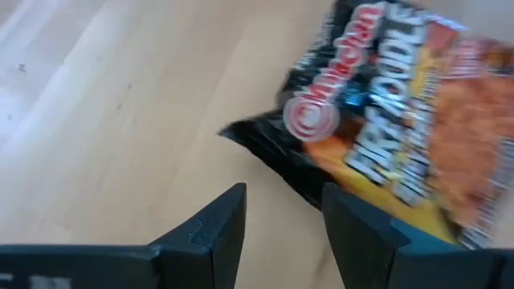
- Please tell me the depth of the packet seen at [394, 137] as seen from the camera. Answer in a sentence.
- The camera sees the packet seen at [394, 137] at a depth of 12.6 cm.
- To center the packet seen at [394, 137] on the gripper's axis, what sideways and vertical motion is required? Answer in a sentence.
- The planar move that aligns the end effector with the packet seen at [394, 137] is 5.6 cm right and 1.7 cm up.
